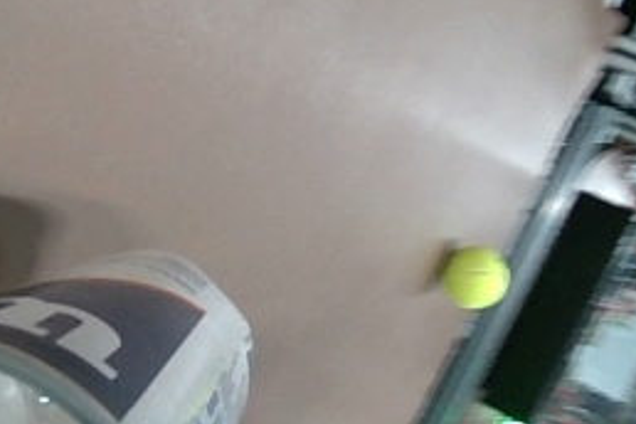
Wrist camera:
### For this image, determine the depth of the ball. No need to be exact.
103 cm.

### check: width of the ball < 4 cm? (Y/N)
N.

